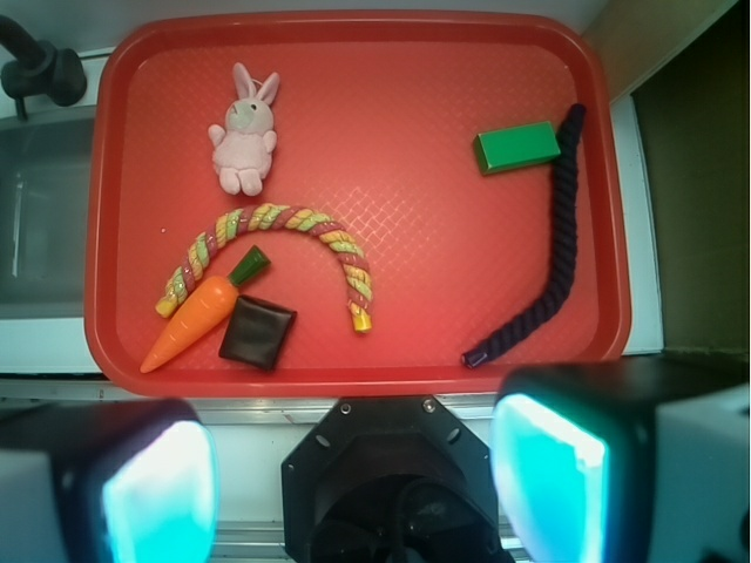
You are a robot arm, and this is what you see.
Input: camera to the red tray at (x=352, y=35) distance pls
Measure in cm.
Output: around 31.6 cm
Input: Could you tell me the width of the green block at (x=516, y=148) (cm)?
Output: around 3.3 cm
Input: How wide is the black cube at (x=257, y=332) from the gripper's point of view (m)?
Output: around 0.041 m
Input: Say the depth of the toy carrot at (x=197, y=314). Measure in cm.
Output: around 27.7 cm
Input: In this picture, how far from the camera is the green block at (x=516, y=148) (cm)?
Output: around 29.6 cm
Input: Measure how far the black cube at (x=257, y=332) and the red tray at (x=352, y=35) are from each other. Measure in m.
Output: around 0.256 m
